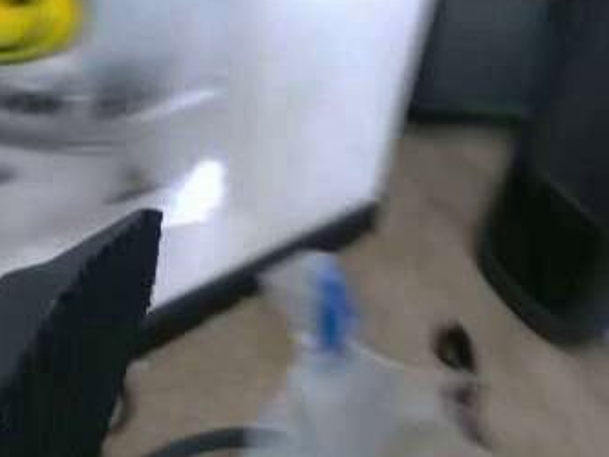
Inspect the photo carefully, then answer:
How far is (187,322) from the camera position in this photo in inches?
27.84

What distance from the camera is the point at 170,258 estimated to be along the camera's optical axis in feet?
2.11

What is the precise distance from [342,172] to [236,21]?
277 millimetres

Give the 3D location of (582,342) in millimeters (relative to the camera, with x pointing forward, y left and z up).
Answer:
(833, -405, -124)

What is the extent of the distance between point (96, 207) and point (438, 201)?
2.041ft

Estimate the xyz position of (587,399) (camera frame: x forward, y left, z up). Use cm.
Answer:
(77.5, -38.4, -17.3)

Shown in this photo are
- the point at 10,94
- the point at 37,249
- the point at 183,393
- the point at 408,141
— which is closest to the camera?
the point at 10,94

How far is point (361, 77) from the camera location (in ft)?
2.36

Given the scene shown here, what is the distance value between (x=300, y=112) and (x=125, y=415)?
31.2 centimetres

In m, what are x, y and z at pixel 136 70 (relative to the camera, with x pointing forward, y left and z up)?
(0.432, 0.120, 0.085)

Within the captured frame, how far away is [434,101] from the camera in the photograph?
1049mm

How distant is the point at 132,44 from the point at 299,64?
0.795 ft

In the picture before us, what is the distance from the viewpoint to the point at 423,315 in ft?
2.66

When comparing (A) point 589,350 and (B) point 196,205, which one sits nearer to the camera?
(B) point 196,205

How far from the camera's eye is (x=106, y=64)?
418 mm

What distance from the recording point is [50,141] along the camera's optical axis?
42.7 cm

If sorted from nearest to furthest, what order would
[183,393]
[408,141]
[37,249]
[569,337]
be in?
[37,249]
[183,393]
[569,337]
[408,141]

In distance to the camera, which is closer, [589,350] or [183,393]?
[183,393]

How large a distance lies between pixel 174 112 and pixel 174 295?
24.5cm

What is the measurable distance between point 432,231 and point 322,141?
0.28 meters

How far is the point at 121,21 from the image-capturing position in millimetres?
408

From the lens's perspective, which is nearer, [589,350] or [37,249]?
[37,249]

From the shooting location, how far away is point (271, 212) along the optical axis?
72.1 centimetres
